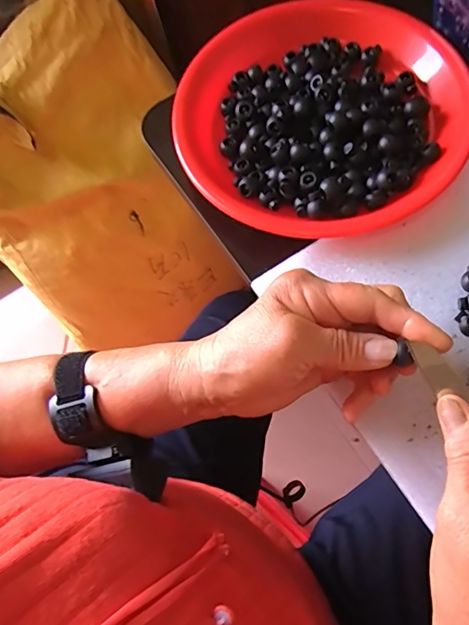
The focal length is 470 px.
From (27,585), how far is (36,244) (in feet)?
2.479

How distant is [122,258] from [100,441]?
61.0 cm

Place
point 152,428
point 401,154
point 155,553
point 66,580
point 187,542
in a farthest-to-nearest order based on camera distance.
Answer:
point 401,154 > point 152,428 > point 187,542 > point 155,553 > point 66,580

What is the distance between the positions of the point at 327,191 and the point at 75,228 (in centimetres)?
62.9

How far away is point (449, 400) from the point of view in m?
0.236

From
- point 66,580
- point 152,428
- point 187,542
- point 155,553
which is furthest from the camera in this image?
point 152,428

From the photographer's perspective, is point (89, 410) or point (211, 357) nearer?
point (211, 357)

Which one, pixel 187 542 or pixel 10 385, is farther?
pixel 10 385

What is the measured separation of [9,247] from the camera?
88.2 cm

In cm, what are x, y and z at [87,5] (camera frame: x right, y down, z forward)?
(-18.8, -40.0, 67.7)

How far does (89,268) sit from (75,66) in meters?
0.319

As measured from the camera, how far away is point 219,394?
27.2 cm

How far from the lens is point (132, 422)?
306 millimetres

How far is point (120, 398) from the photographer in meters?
0.297

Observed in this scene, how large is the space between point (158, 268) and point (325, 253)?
609mm

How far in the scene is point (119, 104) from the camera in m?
0.743

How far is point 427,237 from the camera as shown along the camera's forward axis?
33.6 centimetres

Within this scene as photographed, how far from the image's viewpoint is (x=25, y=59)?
28.45 inches

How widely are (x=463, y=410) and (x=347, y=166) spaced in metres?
0.204

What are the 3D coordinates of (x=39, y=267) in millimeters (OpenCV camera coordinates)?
(-342, -75, 887)

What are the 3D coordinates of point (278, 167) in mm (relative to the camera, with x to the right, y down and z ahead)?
(35, -109, 362)

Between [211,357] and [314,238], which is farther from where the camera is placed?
[314,238]

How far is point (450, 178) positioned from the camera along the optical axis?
33.0 centimetres
